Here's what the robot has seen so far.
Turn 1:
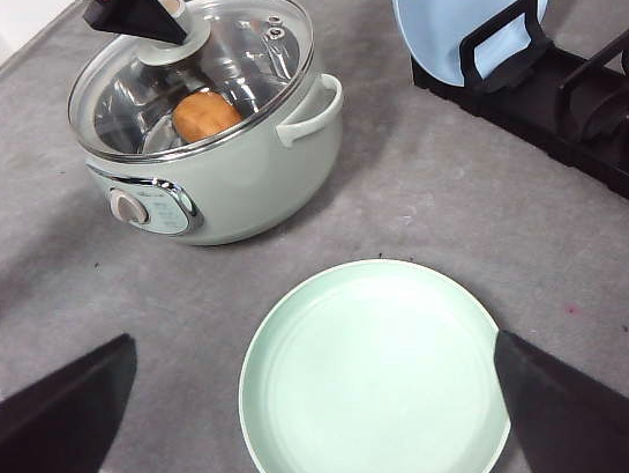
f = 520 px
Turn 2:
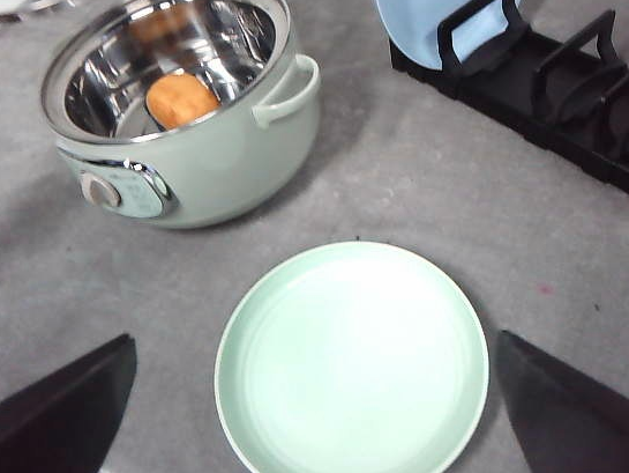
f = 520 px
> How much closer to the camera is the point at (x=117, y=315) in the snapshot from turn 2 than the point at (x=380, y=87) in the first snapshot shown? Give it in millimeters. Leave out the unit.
134
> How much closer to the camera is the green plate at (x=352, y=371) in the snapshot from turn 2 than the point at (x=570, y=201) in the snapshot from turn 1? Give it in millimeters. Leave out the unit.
63
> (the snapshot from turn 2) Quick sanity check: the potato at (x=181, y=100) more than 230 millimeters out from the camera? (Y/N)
Y.
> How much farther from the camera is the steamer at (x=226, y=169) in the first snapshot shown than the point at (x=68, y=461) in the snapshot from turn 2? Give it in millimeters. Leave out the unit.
331
